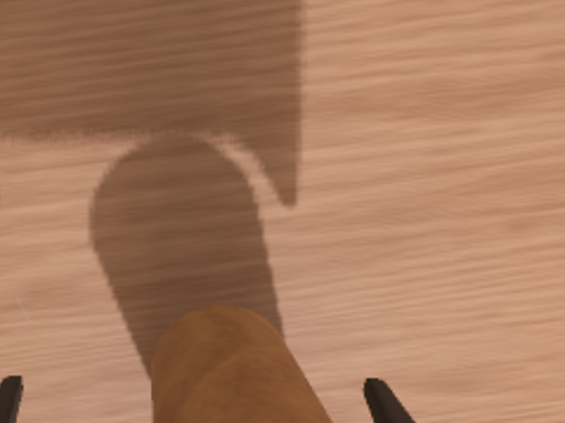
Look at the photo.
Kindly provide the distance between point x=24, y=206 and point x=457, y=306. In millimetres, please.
Best guess: 124mm.
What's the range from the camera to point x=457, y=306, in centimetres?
19cm, roughly.
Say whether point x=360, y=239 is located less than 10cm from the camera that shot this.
no
